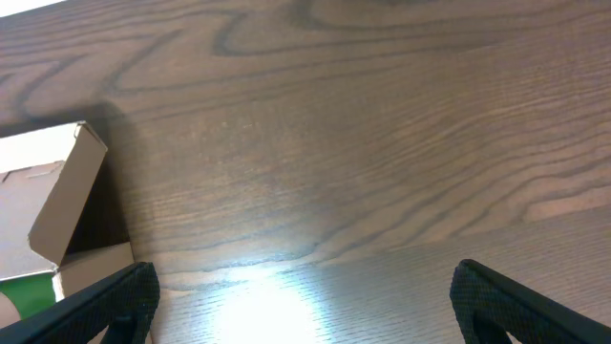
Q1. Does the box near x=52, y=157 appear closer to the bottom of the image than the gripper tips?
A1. No.

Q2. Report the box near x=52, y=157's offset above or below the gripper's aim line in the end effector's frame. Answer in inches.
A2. Move 1.8 inches down.

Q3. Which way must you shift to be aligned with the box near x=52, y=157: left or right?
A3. That's left.

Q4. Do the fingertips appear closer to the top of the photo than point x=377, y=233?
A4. No.

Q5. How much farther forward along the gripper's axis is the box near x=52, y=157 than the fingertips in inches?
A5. 8.5 inches ahead.

